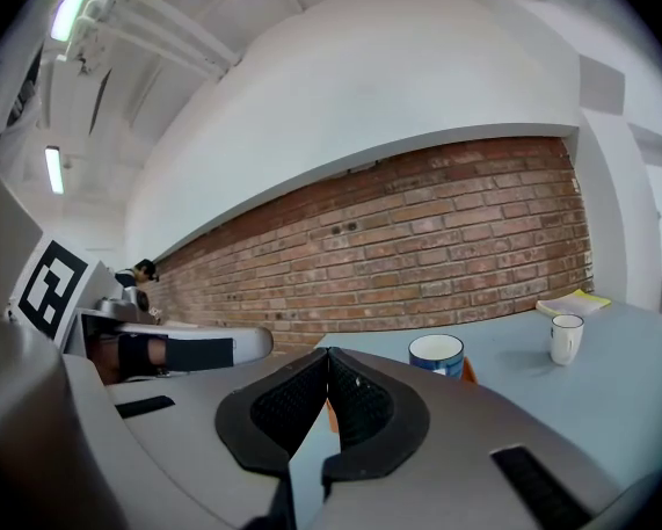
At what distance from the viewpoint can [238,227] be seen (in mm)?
937

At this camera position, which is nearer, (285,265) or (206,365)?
(206,365)

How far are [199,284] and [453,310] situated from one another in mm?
1552

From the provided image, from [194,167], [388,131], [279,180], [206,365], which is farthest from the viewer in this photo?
[194,167]

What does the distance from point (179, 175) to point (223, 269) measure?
35.35 inches

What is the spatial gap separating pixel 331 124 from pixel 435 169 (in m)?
0.423

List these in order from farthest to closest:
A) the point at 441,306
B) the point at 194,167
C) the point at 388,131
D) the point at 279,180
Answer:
the point at 194,167, the point at 279,180, the point at 441,306, the point at 388,131

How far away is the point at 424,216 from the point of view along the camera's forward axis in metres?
0.583

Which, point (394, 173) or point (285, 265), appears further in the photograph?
point (285, 265)

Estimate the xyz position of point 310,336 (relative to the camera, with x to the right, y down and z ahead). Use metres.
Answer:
(-0.097, 0.337, 0.787)

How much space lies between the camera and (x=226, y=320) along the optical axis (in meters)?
1.029

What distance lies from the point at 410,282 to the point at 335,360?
59.5cm

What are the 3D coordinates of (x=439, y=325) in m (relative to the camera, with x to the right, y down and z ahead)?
(0.404, 0.223, 0.576)

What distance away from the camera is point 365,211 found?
26.13 inches

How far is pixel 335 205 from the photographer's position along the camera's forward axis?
709mm

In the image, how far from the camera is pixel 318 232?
0.746 meters

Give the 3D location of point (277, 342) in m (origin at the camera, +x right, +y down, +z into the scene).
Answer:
(-0.281, 0.413, 0.866)

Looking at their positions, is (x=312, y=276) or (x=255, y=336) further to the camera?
(x=312, y=276)

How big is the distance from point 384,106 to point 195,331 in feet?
2.496

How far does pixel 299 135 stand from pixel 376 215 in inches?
17.62

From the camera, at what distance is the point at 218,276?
1036 millimetres

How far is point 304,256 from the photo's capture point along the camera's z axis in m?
0.776

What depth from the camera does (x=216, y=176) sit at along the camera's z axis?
32.33 inches
